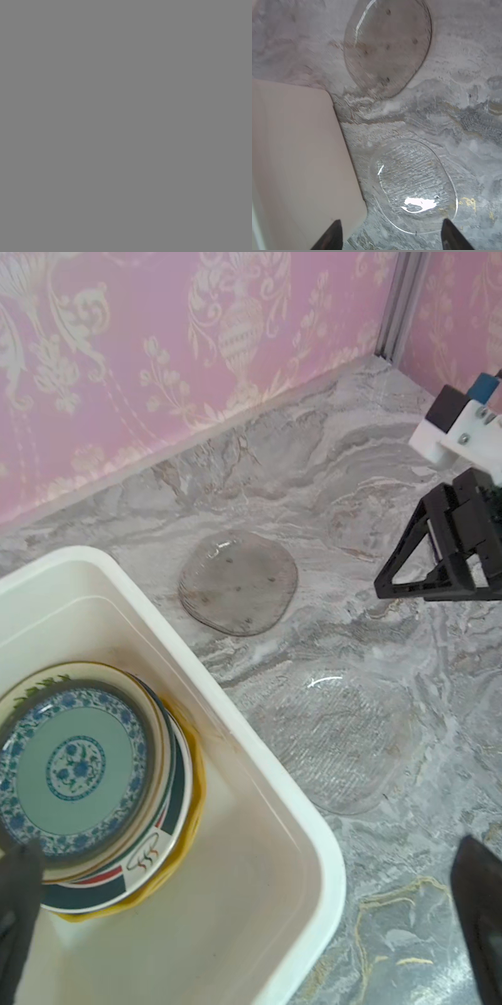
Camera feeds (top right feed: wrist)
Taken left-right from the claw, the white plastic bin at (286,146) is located 14.4 centimetres left.
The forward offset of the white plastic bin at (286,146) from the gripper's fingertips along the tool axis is 13.3 centimetres.
